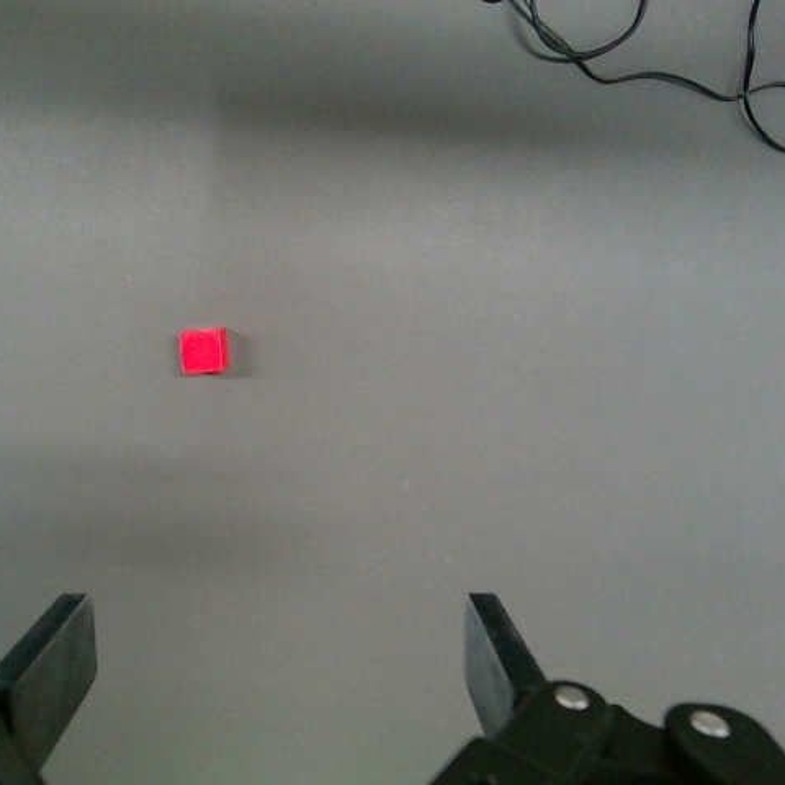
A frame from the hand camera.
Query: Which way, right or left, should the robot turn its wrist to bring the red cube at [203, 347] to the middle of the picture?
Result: Left.
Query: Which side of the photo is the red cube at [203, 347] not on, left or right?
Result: Right.
